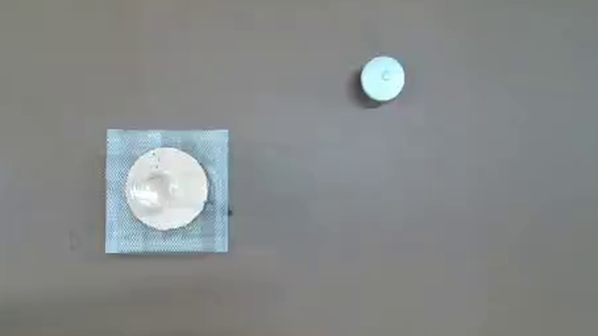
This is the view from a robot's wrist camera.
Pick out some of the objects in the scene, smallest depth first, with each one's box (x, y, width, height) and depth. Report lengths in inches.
- white round cap: [125, 148, 83, 83], 20.2 in
- white round cap: [361, 57, 45, 46], 23.7 in

